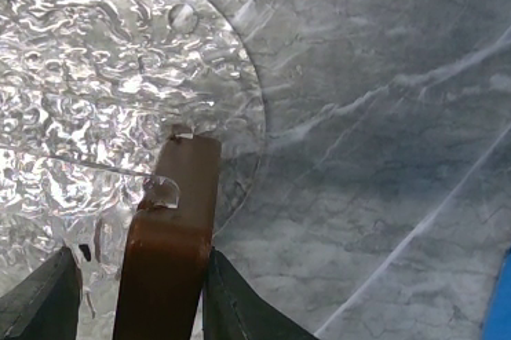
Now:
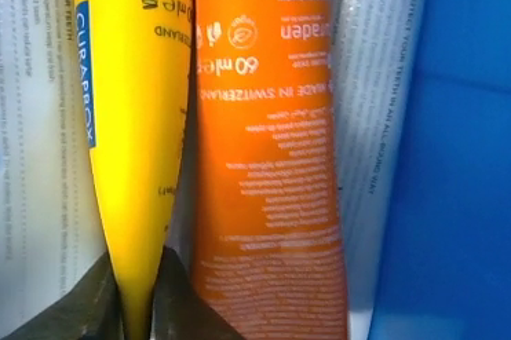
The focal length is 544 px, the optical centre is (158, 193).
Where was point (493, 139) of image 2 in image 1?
out of view
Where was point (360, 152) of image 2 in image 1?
out of view
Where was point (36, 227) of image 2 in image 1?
out of view
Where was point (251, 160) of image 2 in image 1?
out of view
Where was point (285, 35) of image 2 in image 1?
out of view
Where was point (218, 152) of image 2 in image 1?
out of view
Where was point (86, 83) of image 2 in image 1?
out of view
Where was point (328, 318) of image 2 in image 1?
out of view
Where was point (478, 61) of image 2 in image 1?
out of view
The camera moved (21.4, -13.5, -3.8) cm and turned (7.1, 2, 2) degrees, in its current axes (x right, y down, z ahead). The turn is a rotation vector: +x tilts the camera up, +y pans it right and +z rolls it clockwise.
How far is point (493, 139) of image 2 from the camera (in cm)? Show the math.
Match in image 1: out of view, so can't triangulate
Estimated depth ~ 10.9 cm
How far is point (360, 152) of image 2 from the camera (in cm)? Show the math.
Match in image 1: out of view, so can't triangulate
Estimated depth ~ 14.0 cm
